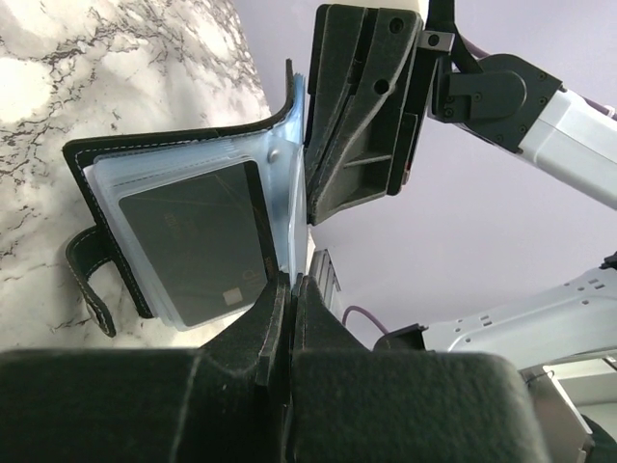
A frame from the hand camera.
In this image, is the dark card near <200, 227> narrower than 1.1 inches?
No
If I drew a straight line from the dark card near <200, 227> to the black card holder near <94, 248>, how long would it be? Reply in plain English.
Roughly 2.3 inches.
